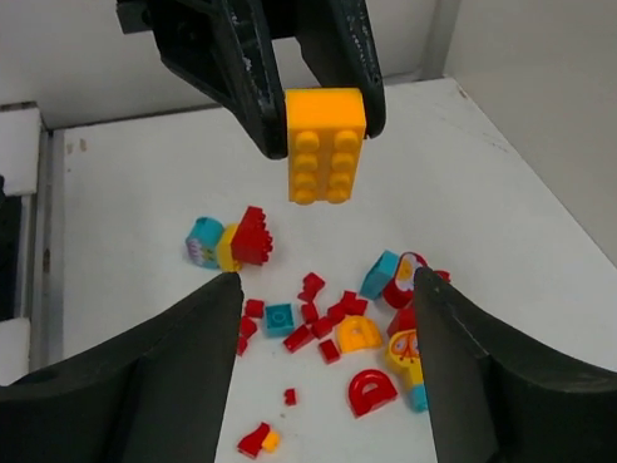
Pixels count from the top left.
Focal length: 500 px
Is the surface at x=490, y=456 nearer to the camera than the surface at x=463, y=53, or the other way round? surface at x=490, y=456
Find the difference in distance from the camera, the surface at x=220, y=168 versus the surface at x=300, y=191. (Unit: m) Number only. 0.624
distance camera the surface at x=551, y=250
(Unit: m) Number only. 0.665
